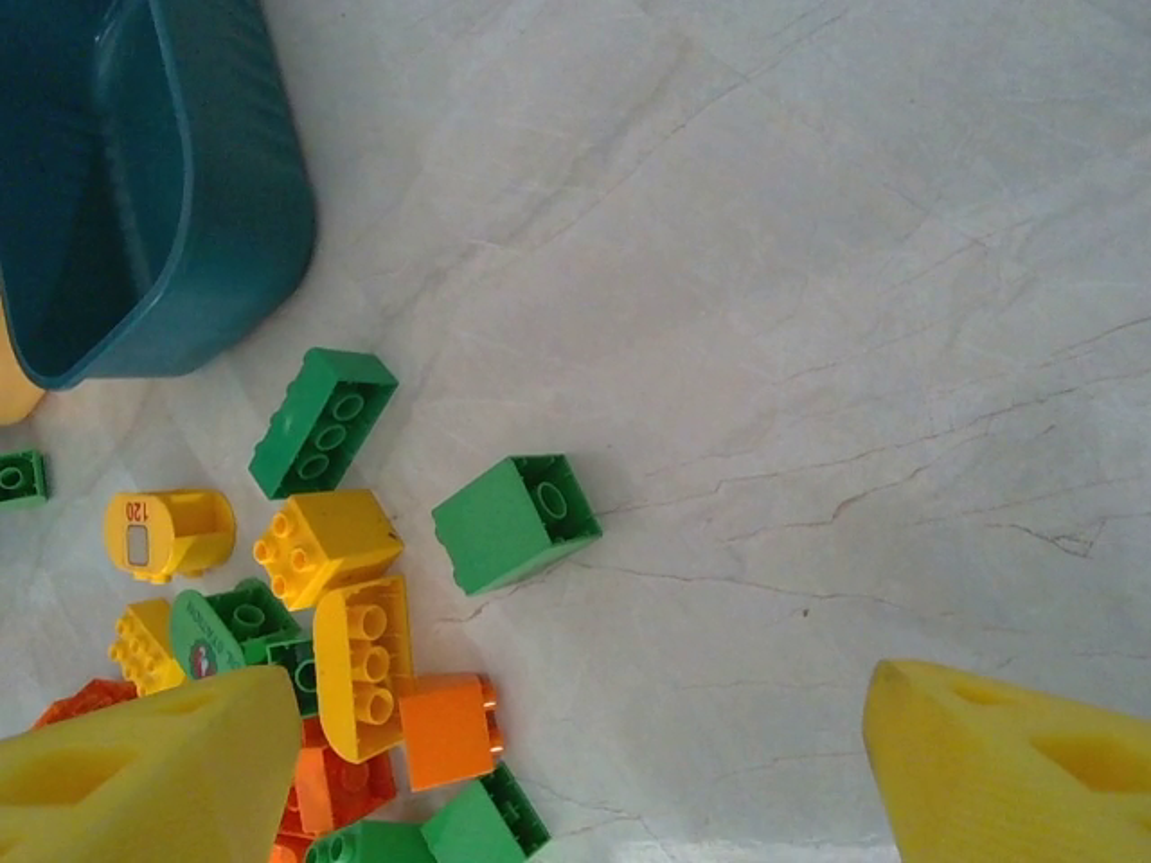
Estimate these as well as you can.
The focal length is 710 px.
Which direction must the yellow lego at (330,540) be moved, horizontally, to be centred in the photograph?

right

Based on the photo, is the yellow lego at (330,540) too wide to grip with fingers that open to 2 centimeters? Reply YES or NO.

YES

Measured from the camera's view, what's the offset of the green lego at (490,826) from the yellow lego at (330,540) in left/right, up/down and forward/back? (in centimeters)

6.1 to the right, then 9.6 down, then 1.7 back

